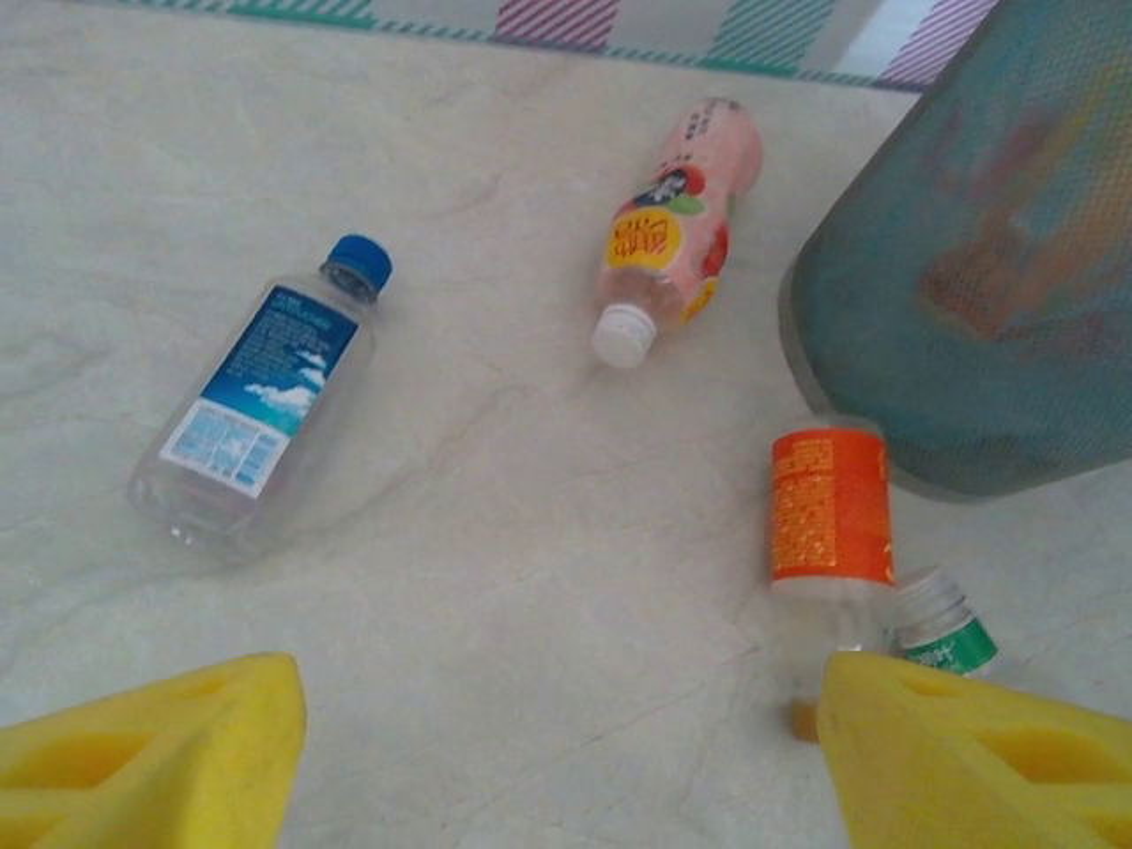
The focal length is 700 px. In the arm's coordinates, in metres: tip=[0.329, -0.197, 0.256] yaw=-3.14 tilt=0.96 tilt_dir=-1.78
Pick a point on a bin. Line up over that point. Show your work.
Bin: pixel (973, 266)
Spot straight below the gripper: (400, 753)
Gap right in the picture ≈ 0.219 m
Gap up in the picture ≈ 0.194 m
Picture right, in the arm's axes = (cos(yaw), sin(yaw)) = (cos(-3.14), sin(-3.14)) = (-1.000, -0.002)
Picture up, in the arm's axes = (-sin(yaw), cos(yaw)) = (0.002, -1.000)
Move = gap right × picture right + gap up × picture up = 0.219 × (-1.000, -0.002) + 0.194 × (0.002, -1.000) = (-0.219, -0.194) m
New position = tip + move = (0.329, -0.197) + (-0.219, -0.194) = (0.110, -0.391) m
Distance to move = √((-0.219)² + (-0.194)²) = 0.293 m
Lined up before moving (within 0.02 m)? 0.293 ≥ 0.02, so no
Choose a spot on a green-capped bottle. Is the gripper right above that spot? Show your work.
Green-capped bottle: pixel (941, 619)
Spot straight below the gripper: (400, 753)
Gap right in the picture ≈ 0.252 m
Gap up in the picture ≈ 0.060 m
Picture right, in the arm's axes = (cos(yaw), sin(yaw)) = (cos(-3.14), sin(-3.14)) = (-1.000, -0.002)
Picture up, in the arm's axes = (-sin(yaw), cos(yaw)) = (0.002, -1.000)
Move = gap right × picture right + gap up × picture up = 0.252 × (-1.000, -0.002) + 0.060 × (0.002, -1.000) = (-0.252, -0.061) m
New position = tip + move = (0.329, -0.197) + (-0.252, -0.061) = (0.077, -0.258) m
Distance to move = √((-0.252)² + (-0.061)²) = 0.259 m
Lined up (within 0.02 m)? 0.259 ≥ 0.02, so no
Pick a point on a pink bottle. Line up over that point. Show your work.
Pink bottle: pixel (681, 232)
Spot straight below the gripper: (400, 753)
Gap right in the picture ≈ 0.115 m
Gap up in the picture ≈ 0.249 m
Picture right, in the arm's axes = (cos(yaw), sin(yaw)) = (cos(-3.14), sin(-3.14)) = (-1.000, -0.002)
Picture up, in the arm's axes = (-sin(yaw), cos(yaw)) = (0.002, -1.000)
Move = gap right × picture right + gap up × picture up = 0.115 × (-1.000, -0.002) + 0.249 × (0.002, -1.000) = (-0.115, -0.249) m
New position = tip + move = (0.329, -0.197) + (-0.115, -0.249) = (0.214, -0.446) m
Distance to move = √((-0.115)² + (-0.249)²) = 0.274 m
Lined up before moving (within 0.02 m)? 0.274 ≥ 0.02, so no
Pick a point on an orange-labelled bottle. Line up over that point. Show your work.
Orange-labelled bottle: pixel (830, 510)
Spot straight below the gripper: (400, 753)
Gap right in the picture ≈ 0.189 m
Gap up in the picture ≈ 0.106 m
Picture right, in the arm's axes = (cos(yaw), sin(yaw)) = (cos(-3.14), sin(-3.14)) = (-1.000, -0.002)
Picture up, in the arm's axes = (-sin(yaw), cos(yaw)) = (0.002, -1.000)
Move = gap right × picture right + gap up × picture up = 0.189 × (-1.000, -0.002) + 0.106 × (0.002, -1.000) = (-0.189, -0.106) m
New position = tip + move = (0.329, -0.197) + (-0.189, -0.106) = (0.140, -0.303) m
Distance to move = √((-0.189)² + (-0.106)²) = 0.217 m
Lined up before moving (within 0.02 m)? 0.217 ≥ 0.02, so no
